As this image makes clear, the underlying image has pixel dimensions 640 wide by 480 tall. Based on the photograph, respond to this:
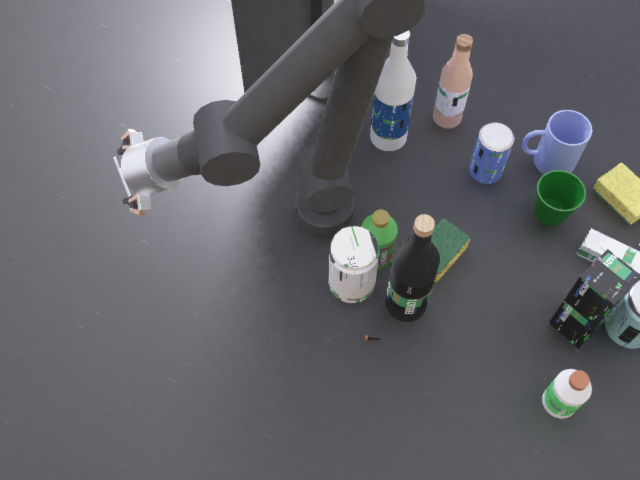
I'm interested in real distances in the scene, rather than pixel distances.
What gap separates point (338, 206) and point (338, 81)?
0.312 metres

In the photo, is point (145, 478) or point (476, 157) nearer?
point (145, 478)

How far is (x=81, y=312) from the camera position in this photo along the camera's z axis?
1433 mm

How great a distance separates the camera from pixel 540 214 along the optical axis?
1.493 m

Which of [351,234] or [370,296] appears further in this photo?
[370,296]

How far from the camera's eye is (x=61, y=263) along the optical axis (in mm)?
1481

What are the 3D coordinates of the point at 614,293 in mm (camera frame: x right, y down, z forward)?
(463, 84, 1230)

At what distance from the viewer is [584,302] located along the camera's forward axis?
1282 mm

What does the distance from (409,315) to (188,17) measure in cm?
87.0

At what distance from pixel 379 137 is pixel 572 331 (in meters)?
0.526

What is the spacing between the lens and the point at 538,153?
1.551 meters

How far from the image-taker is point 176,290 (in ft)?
4.767

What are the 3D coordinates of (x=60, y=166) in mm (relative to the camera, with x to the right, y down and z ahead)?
(-525, -149, 1583)

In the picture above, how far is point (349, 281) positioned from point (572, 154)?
0.509 meters

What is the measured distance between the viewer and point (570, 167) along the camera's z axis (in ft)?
5.040

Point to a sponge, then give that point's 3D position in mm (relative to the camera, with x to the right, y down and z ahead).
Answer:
(620, 192), at (577, -91, 1502)

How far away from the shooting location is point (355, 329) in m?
1.415

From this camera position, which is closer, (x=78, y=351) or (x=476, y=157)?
(x=78, y=351)
